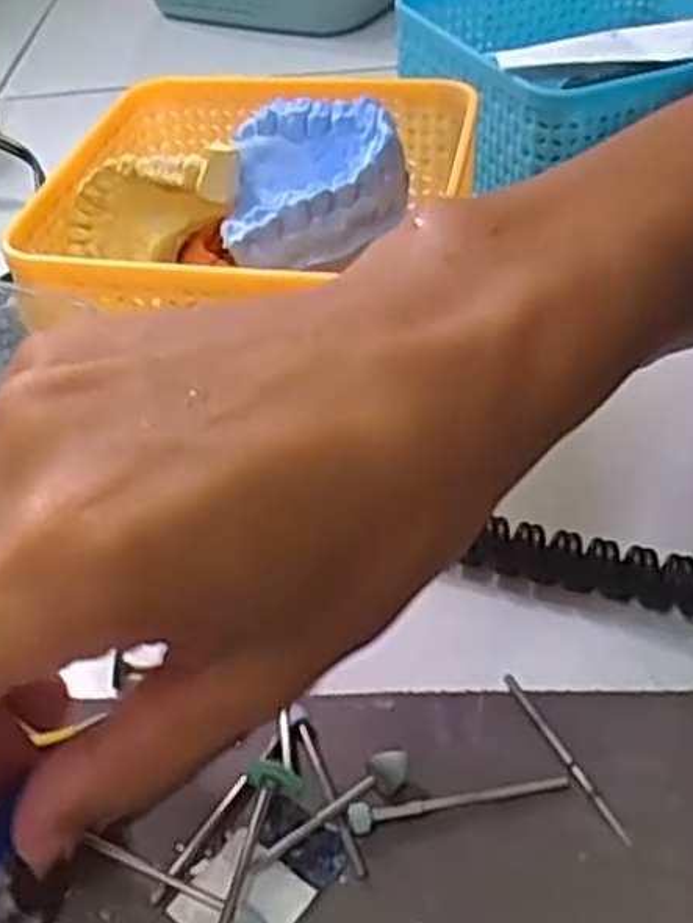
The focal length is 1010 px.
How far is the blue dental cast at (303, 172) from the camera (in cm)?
30.1
